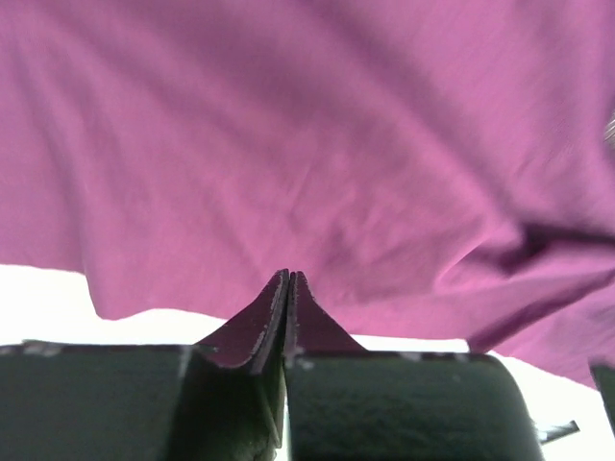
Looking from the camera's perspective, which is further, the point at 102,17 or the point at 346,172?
the point at 346,172

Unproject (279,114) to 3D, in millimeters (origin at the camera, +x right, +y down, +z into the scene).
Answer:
(-14, -63, 197)

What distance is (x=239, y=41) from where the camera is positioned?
16.9 cm

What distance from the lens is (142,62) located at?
6.94 inches

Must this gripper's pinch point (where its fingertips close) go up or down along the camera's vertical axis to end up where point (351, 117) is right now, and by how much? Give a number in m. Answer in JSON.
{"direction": "up", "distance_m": 0.077}

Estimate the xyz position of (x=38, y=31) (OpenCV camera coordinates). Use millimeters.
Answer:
(-115, -88, 162)

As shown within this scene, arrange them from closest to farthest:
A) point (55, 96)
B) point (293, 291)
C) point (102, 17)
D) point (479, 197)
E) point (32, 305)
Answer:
1. point (293, 291)
2. point (102, 17)
3. point (55, 96)
4. point (479, 197)
5. point (32, 305)

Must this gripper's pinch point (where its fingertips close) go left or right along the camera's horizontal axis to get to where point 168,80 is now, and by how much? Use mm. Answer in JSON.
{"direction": "left", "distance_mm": 62}

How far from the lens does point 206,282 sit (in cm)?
30.2

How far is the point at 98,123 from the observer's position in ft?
0.65

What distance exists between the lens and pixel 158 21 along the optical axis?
159mm

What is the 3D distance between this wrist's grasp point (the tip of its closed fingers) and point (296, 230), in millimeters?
124

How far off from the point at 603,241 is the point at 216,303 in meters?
0.35

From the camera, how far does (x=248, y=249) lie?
0.917 feet

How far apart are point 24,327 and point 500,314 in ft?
1.50

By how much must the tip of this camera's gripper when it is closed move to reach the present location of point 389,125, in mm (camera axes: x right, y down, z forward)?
(48, -73, 45)

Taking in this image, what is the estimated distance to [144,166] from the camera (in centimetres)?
21.6

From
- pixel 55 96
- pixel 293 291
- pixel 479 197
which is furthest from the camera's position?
pixel 479 197

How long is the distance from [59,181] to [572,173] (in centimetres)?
33.9

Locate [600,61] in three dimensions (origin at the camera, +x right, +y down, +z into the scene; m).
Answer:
(0.165, -0.097, 0.209)

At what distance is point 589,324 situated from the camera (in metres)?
0.45

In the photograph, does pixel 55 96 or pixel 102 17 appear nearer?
pixel 102 17

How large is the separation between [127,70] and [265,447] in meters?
0.18

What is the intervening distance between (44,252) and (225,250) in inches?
4.81

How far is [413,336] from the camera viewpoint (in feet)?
1.37

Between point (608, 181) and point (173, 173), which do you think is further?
point (608, 181)

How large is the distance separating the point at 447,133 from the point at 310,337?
19.2cm
